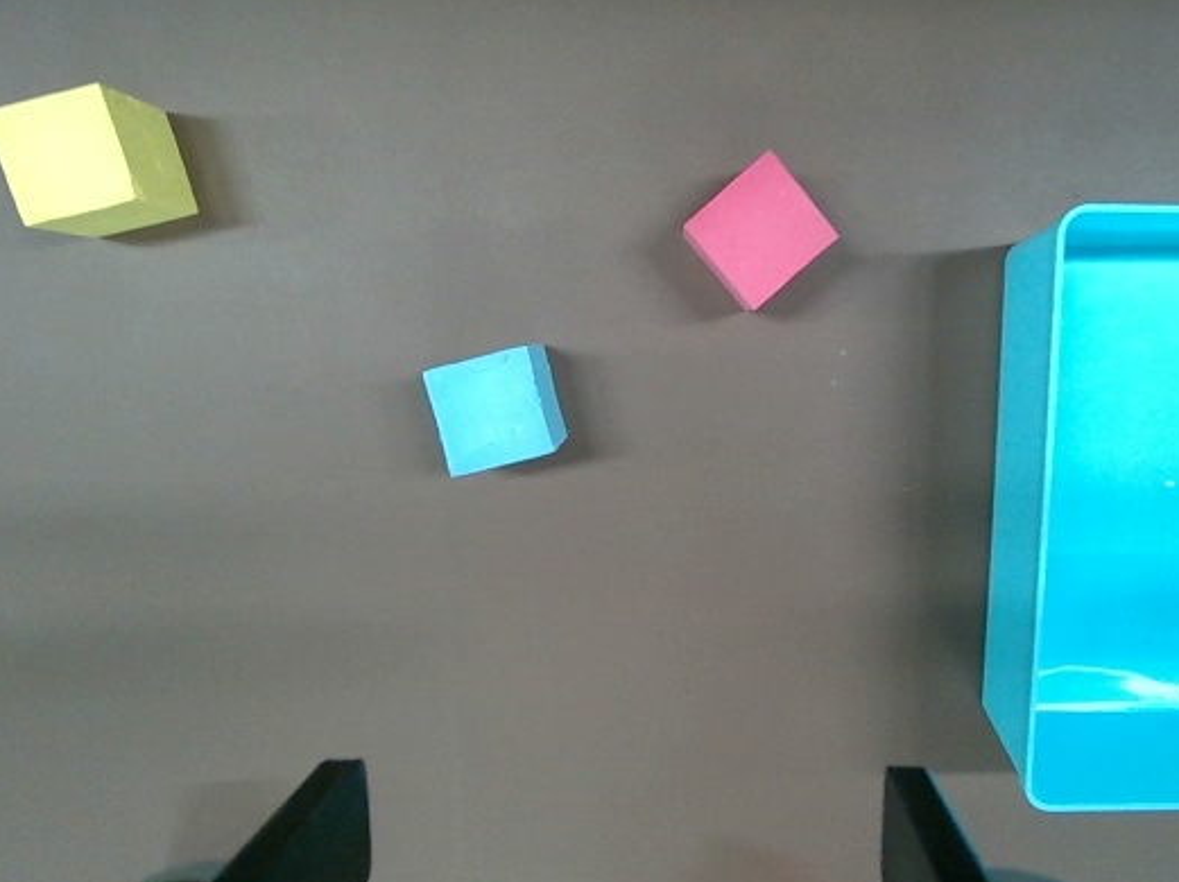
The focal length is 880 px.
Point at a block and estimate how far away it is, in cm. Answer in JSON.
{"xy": [89, 159], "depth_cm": 45.3}
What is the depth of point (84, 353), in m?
0.530
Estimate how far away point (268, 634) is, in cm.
56.1
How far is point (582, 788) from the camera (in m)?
0.580
